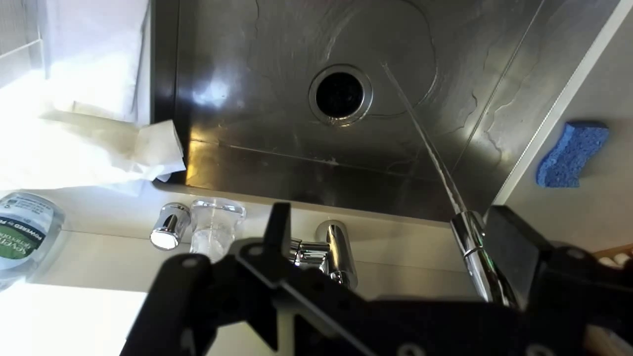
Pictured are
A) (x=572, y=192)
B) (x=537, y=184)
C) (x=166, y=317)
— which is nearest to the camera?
(x=166, y=317)

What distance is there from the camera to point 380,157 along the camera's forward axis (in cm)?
73.9

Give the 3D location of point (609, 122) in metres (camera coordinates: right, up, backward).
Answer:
(0.436, 0.085, -0.547)

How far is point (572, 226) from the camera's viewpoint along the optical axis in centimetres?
66.7

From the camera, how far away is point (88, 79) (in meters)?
0.424

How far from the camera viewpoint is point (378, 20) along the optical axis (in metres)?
0.594

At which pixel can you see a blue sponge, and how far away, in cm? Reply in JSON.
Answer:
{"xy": [573, 154], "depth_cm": 54.8}

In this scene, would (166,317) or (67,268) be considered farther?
(67,268)

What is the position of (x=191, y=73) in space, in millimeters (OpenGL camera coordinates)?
(-215, 177, -609)

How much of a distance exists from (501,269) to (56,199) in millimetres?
579

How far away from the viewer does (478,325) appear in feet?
0.287

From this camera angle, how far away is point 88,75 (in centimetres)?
42.1

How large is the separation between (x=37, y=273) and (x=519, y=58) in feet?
2.698

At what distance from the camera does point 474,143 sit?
73.9 cm

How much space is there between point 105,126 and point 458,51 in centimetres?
56.3

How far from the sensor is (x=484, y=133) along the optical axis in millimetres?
728

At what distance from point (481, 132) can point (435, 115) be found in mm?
107

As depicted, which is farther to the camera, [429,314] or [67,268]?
[67,268]

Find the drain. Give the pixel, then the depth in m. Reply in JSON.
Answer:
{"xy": [339, 95], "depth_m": 0.661}
